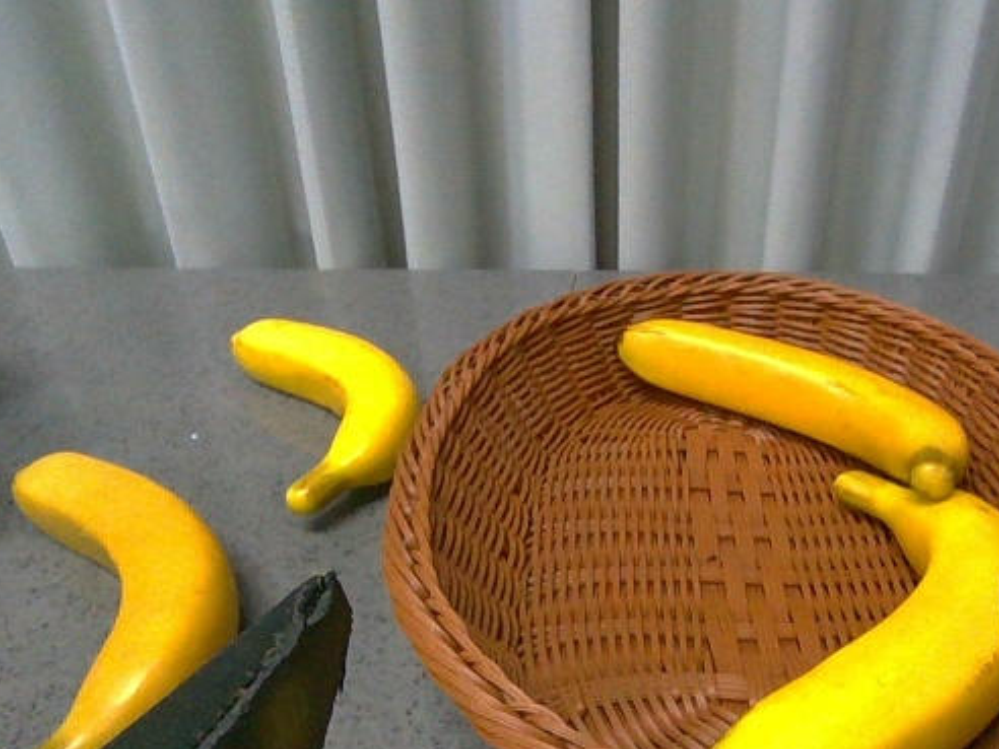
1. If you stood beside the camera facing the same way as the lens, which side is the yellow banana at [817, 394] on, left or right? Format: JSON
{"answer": "right"}
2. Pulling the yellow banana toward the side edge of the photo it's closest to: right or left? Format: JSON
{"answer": "right"}
